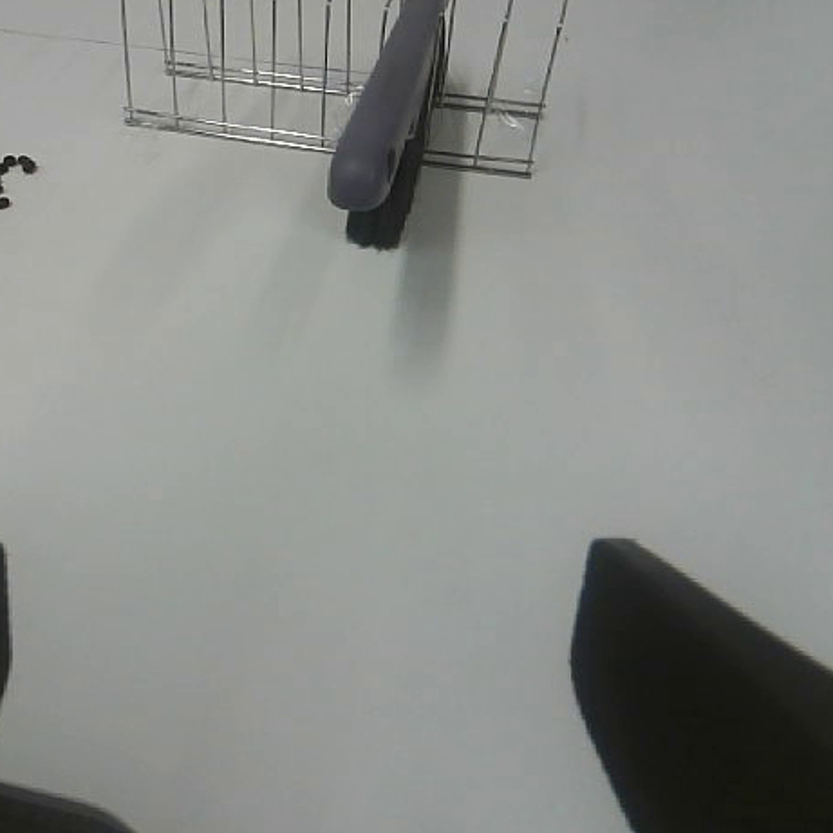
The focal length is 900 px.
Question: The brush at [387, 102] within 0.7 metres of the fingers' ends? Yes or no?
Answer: yes

